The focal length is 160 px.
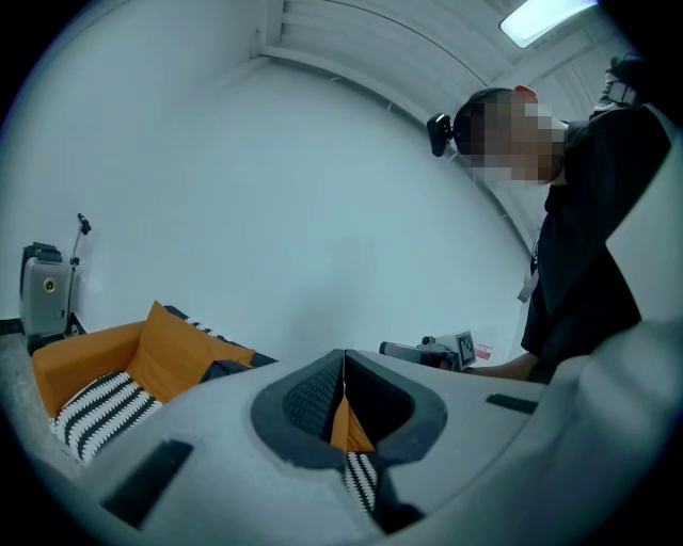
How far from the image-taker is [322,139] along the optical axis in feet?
2.82

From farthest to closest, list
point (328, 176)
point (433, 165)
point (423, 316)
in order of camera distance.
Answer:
point (433, 165)
point (423, 316)
point (328, 176)

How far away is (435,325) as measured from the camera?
3.305ft

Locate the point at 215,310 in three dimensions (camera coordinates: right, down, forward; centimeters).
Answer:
(-60.5, 17.7, 64.2)

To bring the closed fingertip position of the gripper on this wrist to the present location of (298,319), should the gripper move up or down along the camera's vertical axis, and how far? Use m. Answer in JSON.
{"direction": "down", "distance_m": 0.172}

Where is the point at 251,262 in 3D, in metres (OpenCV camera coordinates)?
(-0.434, -0.052, 0.711)

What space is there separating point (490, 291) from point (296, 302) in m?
1.74

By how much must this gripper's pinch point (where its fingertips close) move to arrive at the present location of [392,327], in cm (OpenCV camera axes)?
(28.7, 26.8, 79.6)

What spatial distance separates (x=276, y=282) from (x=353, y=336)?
0.49 meters

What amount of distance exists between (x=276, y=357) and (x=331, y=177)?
40.39 inches

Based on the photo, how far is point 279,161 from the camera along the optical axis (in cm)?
77.5

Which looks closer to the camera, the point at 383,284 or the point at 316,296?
the point at 316,296

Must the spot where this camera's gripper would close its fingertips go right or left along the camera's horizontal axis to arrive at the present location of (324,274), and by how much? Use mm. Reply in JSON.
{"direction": "left", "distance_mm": 96}

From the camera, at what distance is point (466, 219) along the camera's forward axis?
1181 millimetres

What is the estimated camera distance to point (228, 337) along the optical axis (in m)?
0.66

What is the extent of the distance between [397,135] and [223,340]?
1.79 metres

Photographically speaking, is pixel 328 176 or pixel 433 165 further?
pixel 433 165

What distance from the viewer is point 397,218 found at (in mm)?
962

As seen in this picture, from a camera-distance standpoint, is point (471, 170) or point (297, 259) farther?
point (471, 170)

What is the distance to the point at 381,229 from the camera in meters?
0.93

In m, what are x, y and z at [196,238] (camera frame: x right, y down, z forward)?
(-0.706, -0.173, 0.619)

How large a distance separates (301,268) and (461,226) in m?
1.31

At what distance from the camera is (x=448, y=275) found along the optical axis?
1065 mm

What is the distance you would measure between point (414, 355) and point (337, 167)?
1.02m

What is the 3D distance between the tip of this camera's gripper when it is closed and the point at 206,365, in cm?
67.0

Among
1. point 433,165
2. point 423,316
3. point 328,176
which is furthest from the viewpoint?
point 433,165

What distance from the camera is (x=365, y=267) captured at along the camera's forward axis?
2.890ft
